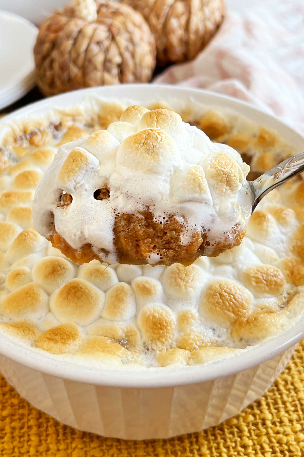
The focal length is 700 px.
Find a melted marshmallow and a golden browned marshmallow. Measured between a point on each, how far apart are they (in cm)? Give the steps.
Melted marshmallow: pixel (143, 181), depth ≈ 23.6 cm
Golden browned marshmallow: pixel (148, 151), depth ≈ 23.5 cm
Gap in the image plane ≈ 1.0 cm
Depth gap = 23.6 − 23.5 = 0.1 cm
Distance = √(gap in the image plane² + depth gap²) = √(1.0² + 0.1²) = 1.0 cm
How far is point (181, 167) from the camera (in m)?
0.239
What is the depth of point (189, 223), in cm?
23.7
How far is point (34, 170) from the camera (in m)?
0.313
